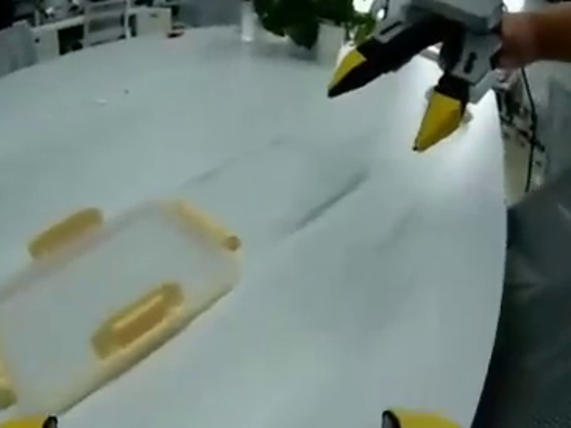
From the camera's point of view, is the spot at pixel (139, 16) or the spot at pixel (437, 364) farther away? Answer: The spot at pixel (139, 16) is further away.
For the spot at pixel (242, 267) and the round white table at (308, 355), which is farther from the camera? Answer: The more distant is the spot at pixel (242, 267).
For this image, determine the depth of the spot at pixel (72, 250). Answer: Roughly 21.7 centimetres.
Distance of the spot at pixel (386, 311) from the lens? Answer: Approximately 22.9 centimetres.
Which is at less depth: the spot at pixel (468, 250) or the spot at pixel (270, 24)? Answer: The closer one is the spot at pixel (468, 250).
